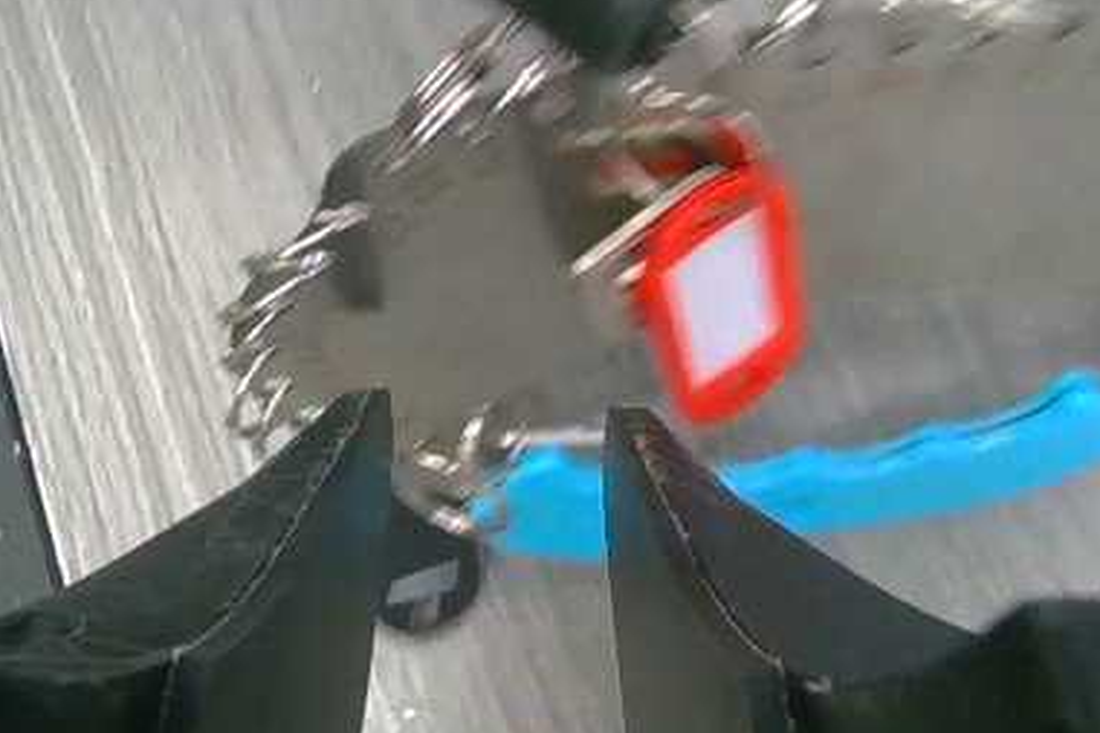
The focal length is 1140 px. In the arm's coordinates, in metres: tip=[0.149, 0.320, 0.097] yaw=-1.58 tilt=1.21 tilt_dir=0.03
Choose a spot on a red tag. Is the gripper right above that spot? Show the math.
Red tag: pixel (716, 288)
Going straight down, the gripper lands at: (510, 480)
Gap right in the picture: about 0.030 m
Gap up in the picture: about 0.017 m
Picture right, in the arm's axes = (cos(yaw), sin(yaw)) = (cos(-1.58), sin(-1.58)) = (-0.009, -1.000)
Picture up, in the arm's axes = (-sin(yaw), cos(yaw)) = (1.000, -0.009)
Move = gap right * picture right + gap up * picture up = 0.030 * (-0.009, -1.000) + 0.017 * (1.000, -0.009) = (0.017, -0.030) m
Goal = tip + move = (0.149, 0.320) + (0.017, -0.030) = (0.166, 0.290) m
Length of the move = sqrt(0.017^2 + (-0.030)^2) = 0.034 m
Lined up (within 0.02 m)? 0.034 >= 0.02, so no
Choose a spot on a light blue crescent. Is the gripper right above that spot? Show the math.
Light blue crescent: pixel (948, 467)
Going straight down, the gripper lands at: (510, 480)
Gap right in the picture: about 0.074 m
Gap up in the picture: about 0.006 m
Picture right, in the arm's axes = (cos(yaw), sin(yaw)) = (cos(-1.58), sin(-1.58)) = (-0.009, -1.000)
Picture up, in the arm's axes = (-sin(yaw), cos(yaw)) = (1.000, -0.009)
Move = gap right * picture right + gap up * picture up = 0.074 * (-0.009, -1.000) + 0.006 * (1.000, -0.009) = (0.005, -0.074) m
Goal = tip + move = (0.149, 0.320) + (0.005, -0.074) = (0.154, 0.246) m
Length of the move = sqrt(0.005^2 + (-0.074)^2) = 0.074 m
Lined up (within 0.02 m)? 0.074 >= 0.02, so no
